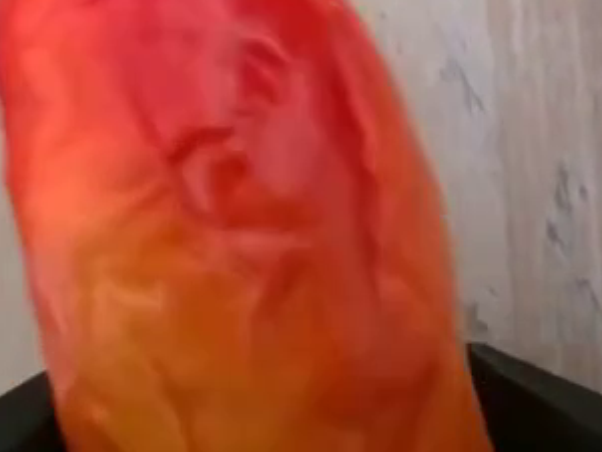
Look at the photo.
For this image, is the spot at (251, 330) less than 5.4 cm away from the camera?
No
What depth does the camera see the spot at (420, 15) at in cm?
12.0
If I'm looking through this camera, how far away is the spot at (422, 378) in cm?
7.4
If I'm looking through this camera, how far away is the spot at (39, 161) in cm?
7.2
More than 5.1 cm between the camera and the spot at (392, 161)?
Yes
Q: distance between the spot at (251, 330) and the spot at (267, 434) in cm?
1.1
